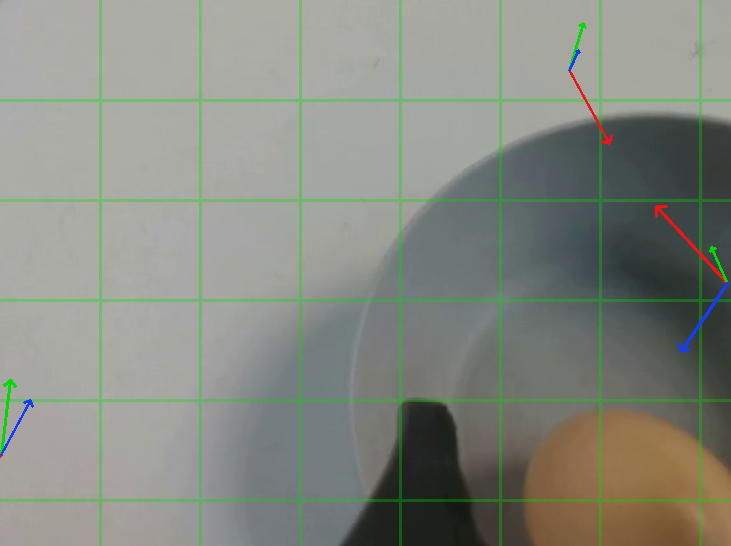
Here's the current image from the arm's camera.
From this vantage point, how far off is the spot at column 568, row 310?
about 21.0 cm

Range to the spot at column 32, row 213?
about 29.0 cm

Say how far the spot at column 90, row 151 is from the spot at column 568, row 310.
about 18.4 cm

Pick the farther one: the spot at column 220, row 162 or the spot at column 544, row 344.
the spot at column 220, row 162

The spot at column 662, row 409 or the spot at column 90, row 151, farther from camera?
the spot at column 90, row 151

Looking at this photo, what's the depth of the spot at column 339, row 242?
about 25.2 cm

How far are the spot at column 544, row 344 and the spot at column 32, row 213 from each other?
about 19.1 cm

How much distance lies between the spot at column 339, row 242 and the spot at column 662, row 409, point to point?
about 10.8 cm

